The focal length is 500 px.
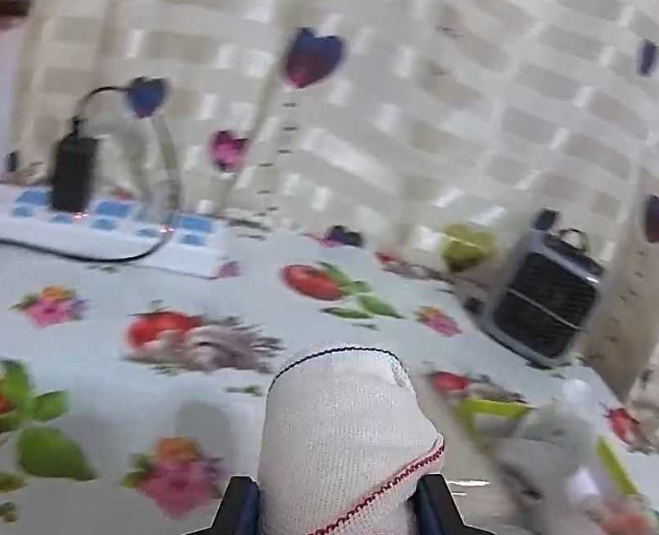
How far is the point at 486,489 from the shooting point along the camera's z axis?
9.29 inches

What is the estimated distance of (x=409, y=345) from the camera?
47.2 cm

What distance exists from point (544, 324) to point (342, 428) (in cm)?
46.1

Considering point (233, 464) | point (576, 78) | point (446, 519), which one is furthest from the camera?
point (576, 78)

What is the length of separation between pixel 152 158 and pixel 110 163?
0.160ft

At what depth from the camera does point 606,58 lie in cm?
50.9

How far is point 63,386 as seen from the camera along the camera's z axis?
279mm

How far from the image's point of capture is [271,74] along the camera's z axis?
19.37 inches

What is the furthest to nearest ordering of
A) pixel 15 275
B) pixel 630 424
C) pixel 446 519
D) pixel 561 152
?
pixel 561 152 → pixel 630 424 → pixel 15 275 → pixel 446 519

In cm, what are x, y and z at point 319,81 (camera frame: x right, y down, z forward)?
(-1.0, -19.2, 49.1)

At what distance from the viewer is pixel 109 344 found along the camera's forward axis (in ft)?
1.078

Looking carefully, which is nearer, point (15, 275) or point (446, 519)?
point (446, 519)

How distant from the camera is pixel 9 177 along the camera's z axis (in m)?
0.503

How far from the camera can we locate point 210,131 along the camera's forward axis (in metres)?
0.526

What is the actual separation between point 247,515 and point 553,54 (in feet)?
1.959

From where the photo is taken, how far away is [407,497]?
10.0 cm

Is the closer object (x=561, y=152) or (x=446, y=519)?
(x=446, y=519)

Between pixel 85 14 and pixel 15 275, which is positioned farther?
pixel 85 14

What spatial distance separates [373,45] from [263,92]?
12.2 cm

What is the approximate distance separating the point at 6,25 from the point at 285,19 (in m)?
0.310

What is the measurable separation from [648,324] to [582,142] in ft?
0.889

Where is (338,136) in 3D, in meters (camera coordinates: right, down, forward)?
(0.010, -0.142, 0.529)

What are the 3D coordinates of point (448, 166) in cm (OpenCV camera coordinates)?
(13.8, -12.2, 57.2)
